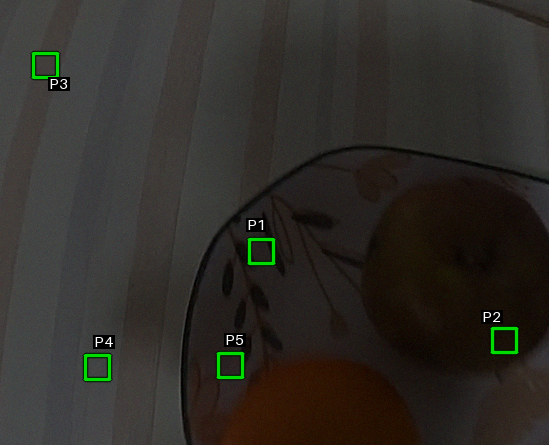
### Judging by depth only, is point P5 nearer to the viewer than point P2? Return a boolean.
false

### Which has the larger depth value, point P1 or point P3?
point P3

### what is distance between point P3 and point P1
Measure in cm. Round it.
14 cm

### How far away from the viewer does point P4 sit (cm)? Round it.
18 cm

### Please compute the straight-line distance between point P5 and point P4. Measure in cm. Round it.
5 cm

